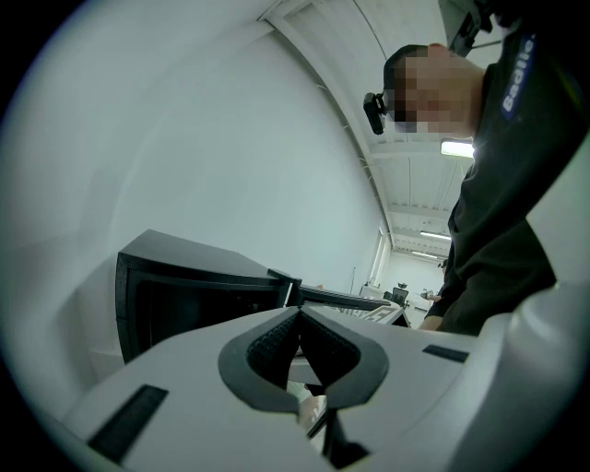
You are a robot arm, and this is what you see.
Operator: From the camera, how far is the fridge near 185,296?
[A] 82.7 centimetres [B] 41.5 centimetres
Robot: [B] 41.5 centimetres
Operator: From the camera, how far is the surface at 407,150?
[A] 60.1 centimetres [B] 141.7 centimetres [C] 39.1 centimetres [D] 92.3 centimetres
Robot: [B] 141.7 centimetres
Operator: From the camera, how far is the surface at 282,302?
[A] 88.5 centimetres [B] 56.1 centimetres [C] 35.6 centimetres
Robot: [C] 35.6 centimetres
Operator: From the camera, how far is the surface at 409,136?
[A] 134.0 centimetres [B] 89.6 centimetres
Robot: [A] 134.0 centimetres
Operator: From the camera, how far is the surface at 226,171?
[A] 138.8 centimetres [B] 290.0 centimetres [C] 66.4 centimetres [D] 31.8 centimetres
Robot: [C] 66.4 centimetres
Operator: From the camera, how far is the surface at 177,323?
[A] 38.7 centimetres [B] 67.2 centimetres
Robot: [A] 38.7 centimetres
